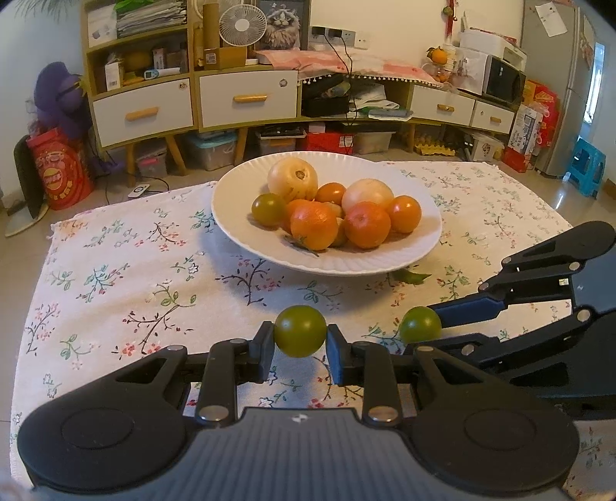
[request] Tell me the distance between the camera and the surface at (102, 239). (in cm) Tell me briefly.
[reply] It's roughly 25 centimeters from the lens.
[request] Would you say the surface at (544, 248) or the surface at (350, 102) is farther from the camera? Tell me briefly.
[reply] I think the surface at (350, 102).
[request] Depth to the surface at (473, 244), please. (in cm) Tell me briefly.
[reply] It's 27 centimeters away.
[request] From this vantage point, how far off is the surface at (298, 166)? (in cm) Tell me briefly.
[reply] Approximately 27 centimeters.
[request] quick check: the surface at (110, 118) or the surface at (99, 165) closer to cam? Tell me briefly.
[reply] It's the surface at (110, 118).
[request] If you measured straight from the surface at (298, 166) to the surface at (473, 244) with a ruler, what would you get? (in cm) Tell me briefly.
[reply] ~20 centimeters
